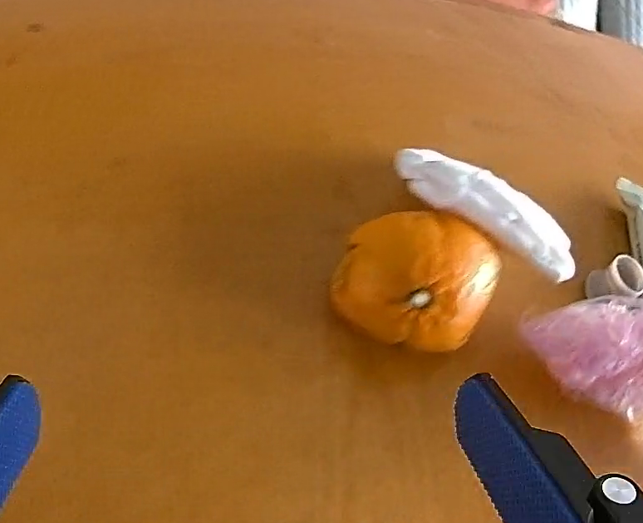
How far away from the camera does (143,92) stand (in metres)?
0.278

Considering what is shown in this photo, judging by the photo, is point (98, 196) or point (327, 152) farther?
point (327, 152)

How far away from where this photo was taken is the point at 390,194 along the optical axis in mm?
268

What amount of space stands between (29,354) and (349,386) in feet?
0.436

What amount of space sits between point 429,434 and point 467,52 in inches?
11.50

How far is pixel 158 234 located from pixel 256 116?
0.313ft

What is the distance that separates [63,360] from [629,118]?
45.1cm

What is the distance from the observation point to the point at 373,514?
0.180m

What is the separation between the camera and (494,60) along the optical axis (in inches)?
14.59

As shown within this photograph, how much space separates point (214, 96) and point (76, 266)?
5.21 inches

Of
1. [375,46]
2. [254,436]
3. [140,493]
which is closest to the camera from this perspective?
[140,493]

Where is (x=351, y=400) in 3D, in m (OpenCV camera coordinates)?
(0.013, 0.056, 0.204)

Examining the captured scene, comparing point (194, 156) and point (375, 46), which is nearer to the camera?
point (194, 156)

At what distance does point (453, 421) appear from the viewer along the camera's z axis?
0.682 feet

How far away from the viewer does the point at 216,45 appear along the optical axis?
0.313 m

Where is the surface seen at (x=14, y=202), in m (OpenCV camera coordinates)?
(-0.151, -0.029, 0.221)

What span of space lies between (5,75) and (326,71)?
21.0 centimetres

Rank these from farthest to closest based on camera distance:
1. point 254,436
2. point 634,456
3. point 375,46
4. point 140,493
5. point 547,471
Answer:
point 375,46, point 634,456, point 254,436, point 140,493, point 547,471

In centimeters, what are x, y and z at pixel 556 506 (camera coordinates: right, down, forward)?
(3.9, 3.9, 7.0)

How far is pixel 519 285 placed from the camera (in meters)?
0.253

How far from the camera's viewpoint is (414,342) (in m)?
0.201

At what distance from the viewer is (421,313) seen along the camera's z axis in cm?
19.4

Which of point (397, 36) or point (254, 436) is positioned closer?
point (254, 436)
